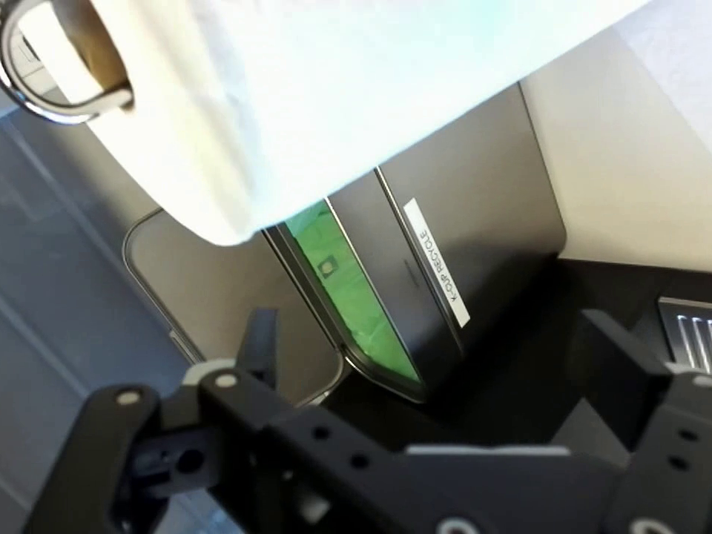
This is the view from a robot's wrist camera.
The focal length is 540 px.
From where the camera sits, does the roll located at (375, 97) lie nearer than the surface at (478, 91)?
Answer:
yes
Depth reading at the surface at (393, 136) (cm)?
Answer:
19.1
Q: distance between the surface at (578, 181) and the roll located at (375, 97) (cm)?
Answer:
35.4
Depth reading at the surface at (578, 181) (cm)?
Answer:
47.7
